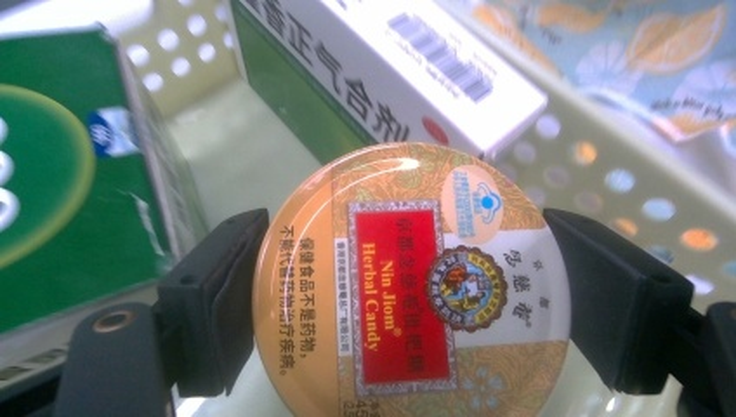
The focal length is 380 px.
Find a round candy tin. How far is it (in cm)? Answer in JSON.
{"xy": [412, 296], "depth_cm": 6.9}
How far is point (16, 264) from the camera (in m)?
0.084
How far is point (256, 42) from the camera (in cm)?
16.6
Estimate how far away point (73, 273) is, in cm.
8.5
